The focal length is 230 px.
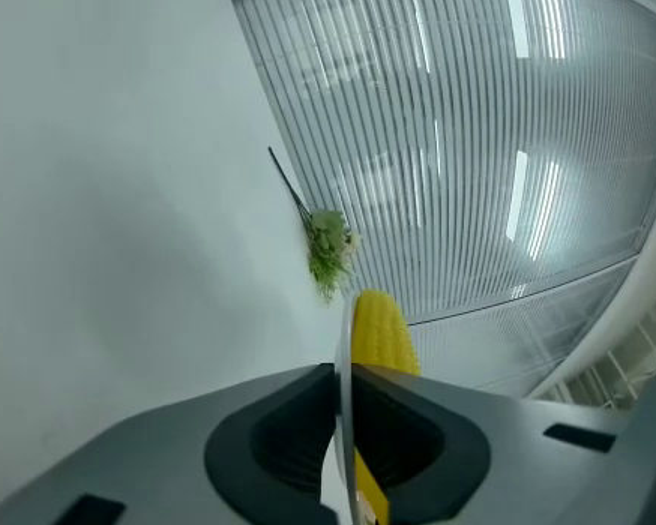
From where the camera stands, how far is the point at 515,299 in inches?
30.58

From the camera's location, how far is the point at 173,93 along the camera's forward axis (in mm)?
153

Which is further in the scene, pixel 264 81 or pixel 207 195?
pixel 264 81

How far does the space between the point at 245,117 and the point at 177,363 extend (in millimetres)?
314

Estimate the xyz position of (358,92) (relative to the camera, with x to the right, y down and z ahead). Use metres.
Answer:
(0.058, -0.346, 0.392)

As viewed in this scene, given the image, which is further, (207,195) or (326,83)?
(326,83)

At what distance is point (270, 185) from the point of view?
1.100ft

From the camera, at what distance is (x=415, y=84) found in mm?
371

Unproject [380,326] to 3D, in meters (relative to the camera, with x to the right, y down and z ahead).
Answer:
(0.029, 0.036, 0.121)

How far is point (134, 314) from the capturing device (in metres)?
0.11

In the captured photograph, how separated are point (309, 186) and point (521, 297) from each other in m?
0.96

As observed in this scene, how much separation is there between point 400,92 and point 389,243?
0.39 m

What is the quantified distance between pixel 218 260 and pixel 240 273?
0.04 metres

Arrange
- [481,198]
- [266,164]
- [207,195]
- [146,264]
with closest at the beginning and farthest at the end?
[146,264], [207,195], [266,164], [481,198]

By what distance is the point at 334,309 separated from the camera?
1.857 feet

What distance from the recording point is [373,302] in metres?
0.13

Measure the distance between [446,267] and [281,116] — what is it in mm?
640

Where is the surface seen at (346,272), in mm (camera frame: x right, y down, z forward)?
(40, 22, 497)

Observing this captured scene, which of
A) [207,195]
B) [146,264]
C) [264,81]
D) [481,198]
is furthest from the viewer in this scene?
[481,198]

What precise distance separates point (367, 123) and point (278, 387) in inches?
19.81

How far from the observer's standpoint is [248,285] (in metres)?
0.23

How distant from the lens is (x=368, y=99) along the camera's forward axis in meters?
0.40

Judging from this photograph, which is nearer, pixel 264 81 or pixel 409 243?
pixel 264 81
